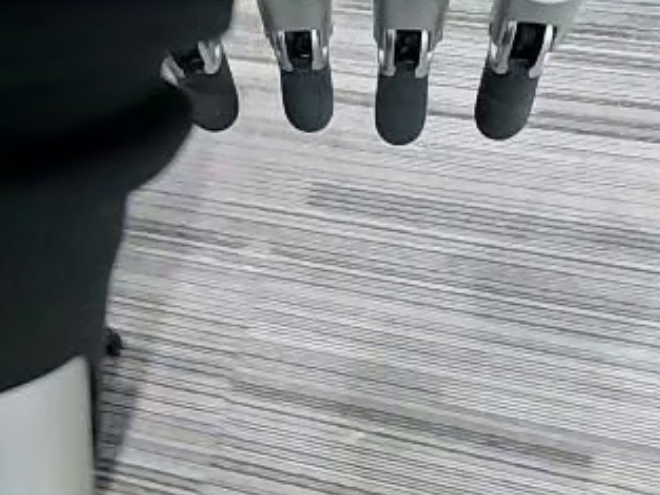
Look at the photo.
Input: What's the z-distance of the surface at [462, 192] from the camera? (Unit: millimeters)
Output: 651 millimeters from the camera.
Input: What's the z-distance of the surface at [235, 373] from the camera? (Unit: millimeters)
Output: 614 millimeters from the camera.
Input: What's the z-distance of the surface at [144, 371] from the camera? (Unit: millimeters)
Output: 627 millimeters from the camera.
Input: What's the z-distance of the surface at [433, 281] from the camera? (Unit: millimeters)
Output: 621 millimeters from the camera.
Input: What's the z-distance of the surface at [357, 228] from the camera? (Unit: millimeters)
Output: 651 millimeters from the camera.
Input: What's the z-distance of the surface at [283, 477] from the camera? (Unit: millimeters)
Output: 574 millimeters from the camera.
